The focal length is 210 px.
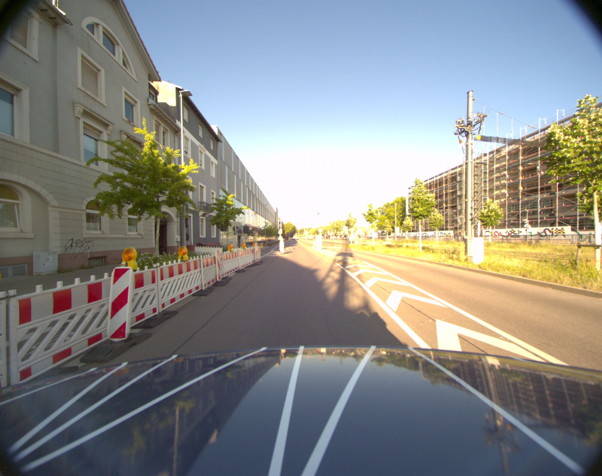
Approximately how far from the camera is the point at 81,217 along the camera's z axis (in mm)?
10263

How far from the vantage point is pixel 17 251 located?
8.03m

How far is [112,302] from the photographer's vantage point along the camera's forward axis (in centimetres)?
300

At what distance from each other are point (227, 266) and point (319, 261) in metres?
7.26

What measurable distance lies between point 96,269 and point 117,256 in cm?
157

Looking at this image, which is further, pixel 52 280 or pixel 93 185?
pixel 93 185

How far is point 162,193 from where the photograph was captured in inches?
387

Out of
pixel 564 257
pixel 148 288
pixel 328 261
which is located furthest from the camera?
pixel 328 261

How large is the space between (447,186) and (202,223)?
68.6 metres

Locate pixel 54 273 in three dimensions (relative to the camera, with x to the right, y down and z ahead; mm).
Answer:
(-10456, 1404, 8911)

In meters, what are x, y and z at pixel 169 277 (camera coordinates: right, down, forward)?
(-2.97, 0.83, 4.75)

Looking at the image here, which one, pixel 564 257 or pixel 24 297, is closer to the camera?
pixel 24 297

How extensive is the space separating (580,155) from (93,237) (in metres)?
20.8

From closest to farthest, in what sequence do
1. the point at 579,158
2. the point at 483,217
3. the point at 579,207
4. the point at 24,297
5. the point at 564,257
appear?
the point at 24,297
the point at 579,158
the point at 564,257
the point at 579,207
the point at 483,217

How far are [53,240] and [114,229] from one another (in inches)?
124

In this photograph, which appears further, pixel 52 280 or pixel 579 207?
pixel 579 207

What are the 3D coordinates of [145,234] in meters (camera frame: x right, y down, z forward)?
(-10.88, -0.40, 14.66)

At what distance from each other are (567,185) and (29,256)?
20187 mm

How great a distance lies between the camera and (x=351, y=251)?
2454cm

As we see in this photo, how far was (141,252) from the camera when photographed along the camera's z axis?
14236mm

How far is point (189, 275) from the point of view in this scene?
5574 mm

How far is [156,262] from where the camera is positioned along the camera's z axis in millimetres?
9882

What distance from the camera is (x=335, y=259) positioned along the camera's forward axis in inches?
565
